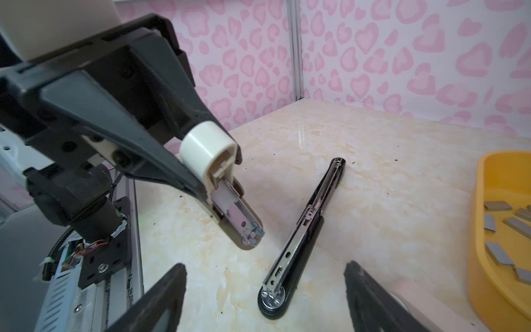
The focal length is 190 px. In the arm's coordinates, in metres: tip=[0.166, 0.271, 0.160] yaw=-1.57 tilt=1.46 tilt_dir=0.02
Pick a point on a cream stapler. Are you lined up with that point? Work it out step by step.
Cream stapler: at (208, 144)
Going straight down, the gripper lands: below the picture
Error right in the picture ≈ -0.011 m
Error up in the picture ≈ 0.018 m
Picture right, in the arm's axes = (cos(yaw), sin(yaw)) = (cos(-1.57), sin(-1.57)) = (0.001, -1.000)
Picture up, in the arm's axes = (-sin(yaw), cos(yaw)) = (1.000, 0.001)
Move = error right × picture right + error up × picture up = -0.011 × (0.001, -1.000) + 0.018 × (1.000, 0.001) = (0.018, 0.011) m
Target = tip + move = (0.166, 0.271) + (0.018, 0.011) = (0.184, 0.282) m
Length of the move = √(0.018² + 0.011²) = 0.021 m
Lined up (within 0.02 m)? 0.021 ≥ 0.02, so no
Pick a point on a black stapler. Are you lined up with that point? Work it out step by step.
Black stapler: at (301, 230)
Going straight down, the gripper lands: below the picture
Error right in the picture ≈ 0.032 m
Error up in the picture ≈ 0.124 m
Picture right, in the arm's axes = (cos(yaw), sin(yaw)) = (cos(-1.57), sin(-1.57)) = (0.001, -1.000)
Picture up, in the arm's axes = (-sin(yaw), cos(yaw)) = (1.000, 0.001)
Move = error right × picture right + error up × picture up = 0.032 × (0.001, -1.000) + 0.124 × (1.000, 0.001) = (0.124, -0.032) m
Target = tip + move = (0.166, 0.271) + (0.124, -0.032) = (0.290, 0.239) m
Length of the move = √(0.124² + (-0.032)²) = 0.128 m
Lined up (within 0.02 m)? 0.128 ≥ 0.02, so no
